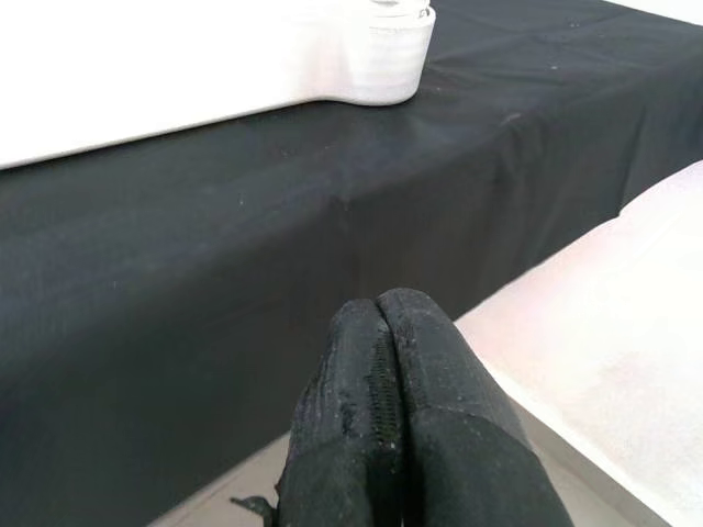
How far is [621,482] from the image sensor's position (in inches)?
31.64

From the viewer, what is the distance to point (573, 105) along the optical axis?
0.336 m

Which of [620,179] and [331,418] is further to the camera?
[620,179]

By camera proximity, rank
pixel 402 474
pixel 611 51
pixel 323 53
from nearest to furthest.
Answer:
pixel 402 474 → pixel 323 53 → pixel 611 51

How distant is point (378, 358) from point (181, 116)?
0.225 m

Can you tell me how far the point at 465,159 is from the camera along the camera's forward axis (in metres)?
0.278

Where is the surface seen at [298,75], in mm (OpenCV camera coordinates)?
(-36, -117, 279)

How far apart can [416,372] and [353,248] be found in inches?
7.02

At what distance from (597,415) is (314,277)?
0.743 metres

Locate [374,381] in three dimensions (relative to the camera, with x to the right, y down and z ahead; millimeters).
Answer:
(3, 18, 66)

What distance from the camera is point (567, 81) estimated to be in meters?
0.358

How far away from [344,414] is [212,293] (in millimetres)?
147

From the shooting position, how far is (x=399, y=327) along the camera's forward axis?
0.251ft

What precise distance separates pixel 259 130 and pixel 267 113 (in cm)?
2.2

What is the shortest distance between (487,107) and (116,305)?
0.870 ft

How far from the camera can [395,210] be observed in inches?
9.99

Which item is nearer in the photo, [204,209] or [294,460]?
[294,460]

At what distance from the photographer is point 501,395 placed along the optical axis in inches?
2.57

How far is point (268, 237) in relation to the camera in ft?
0.682

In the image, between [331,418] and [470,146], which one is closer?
[331,418]

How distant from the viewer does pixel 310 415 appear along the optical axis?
0.214 ft

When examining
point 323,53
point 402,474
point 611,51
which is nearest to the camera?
point 402,474

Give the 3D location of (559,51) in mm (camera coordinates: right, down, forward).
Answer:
(188, -195, 413)
